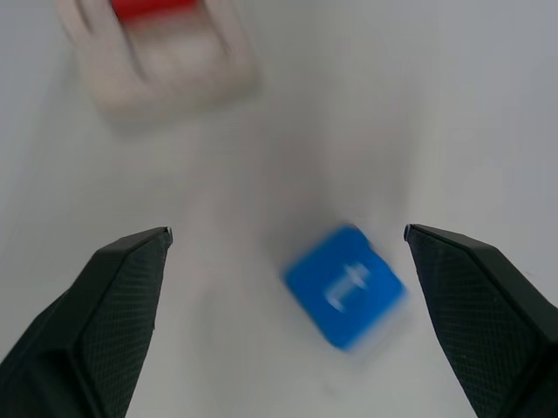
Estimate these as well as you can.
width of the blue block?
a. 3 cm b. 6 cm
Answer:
a
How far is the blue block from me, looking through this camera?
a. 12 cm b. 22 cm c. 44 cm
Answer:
a
